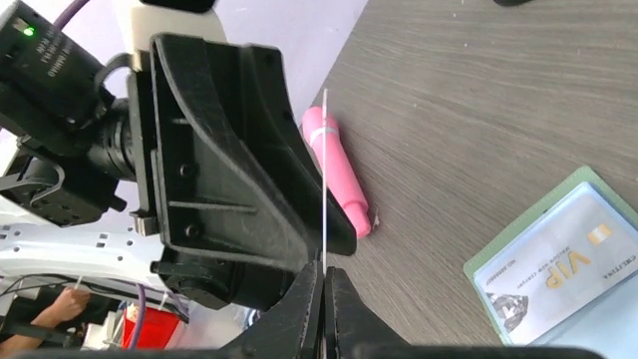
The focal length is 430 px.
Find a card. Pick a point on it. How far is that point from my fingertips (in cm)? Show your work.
Where the fingertips would meet: at (322, 274), depth ≈ 14.9 cm
Card: at (576, 253), depth ≈ 24.2 cm
Forward = object depth - fingertip depth = 24.2 - 14.9 = 9.3 cm
Right of the fingertips ≈ 14.2 cm
Down from the fingertips ≈ -0.1 cm
Total distance = √(forward² + right² + down²) = √(9.3² + 14.2² + (-0.1)²) = 17.0 cm
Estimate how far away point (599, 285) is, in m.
0.226
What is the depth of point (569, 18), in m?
0.317
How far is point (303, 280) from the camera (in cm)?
12.4
